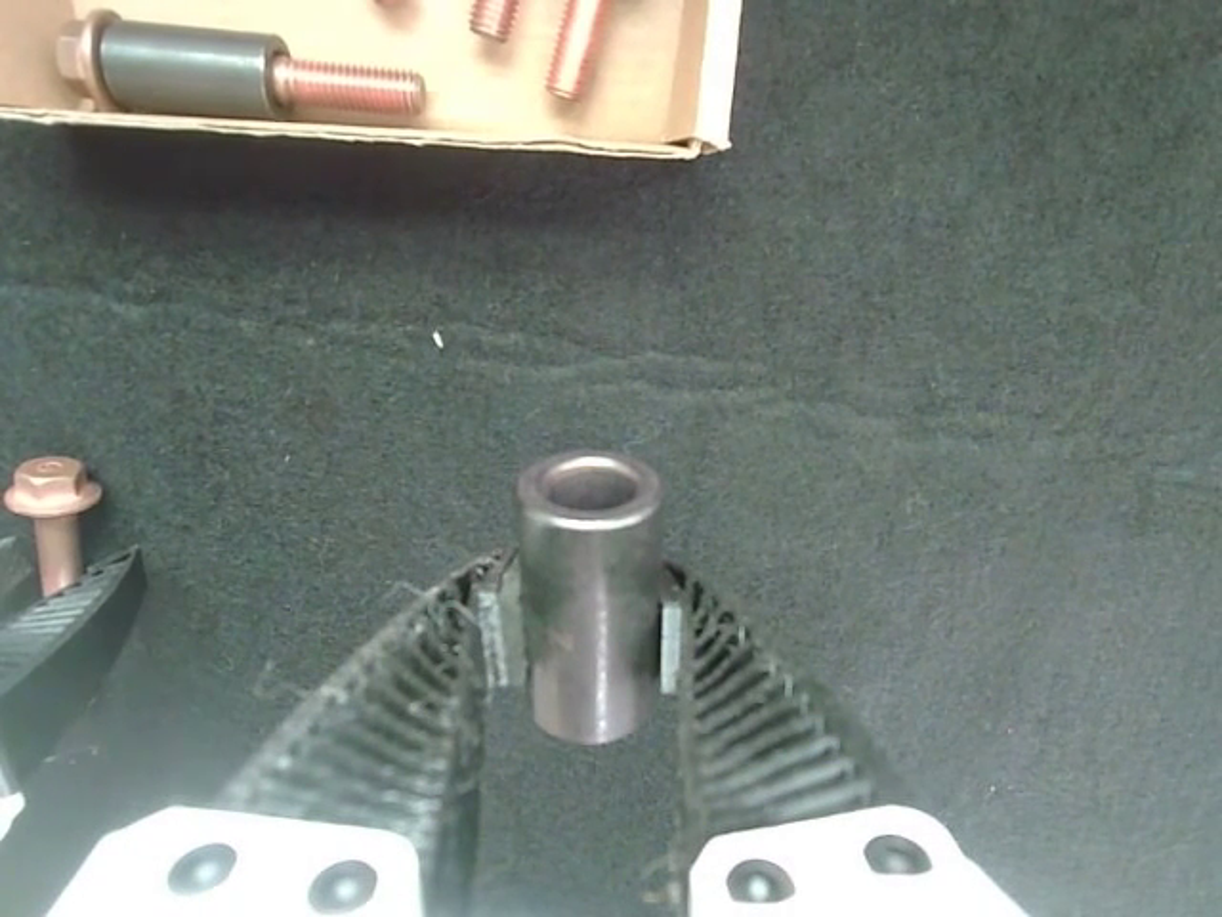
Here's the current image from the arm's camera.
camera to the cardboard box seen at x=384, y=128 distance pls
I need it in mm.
about 178 mm
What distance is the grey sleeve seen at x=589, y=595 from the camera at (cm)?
about 11.4 cm
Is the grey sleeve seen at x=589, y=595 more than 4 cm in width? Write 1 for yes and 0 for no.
0
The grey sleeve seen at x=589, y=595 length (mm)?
about 42 mm
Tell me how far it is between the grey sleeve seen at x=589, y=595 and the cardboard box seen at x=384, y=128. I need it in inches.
about 4.5 in
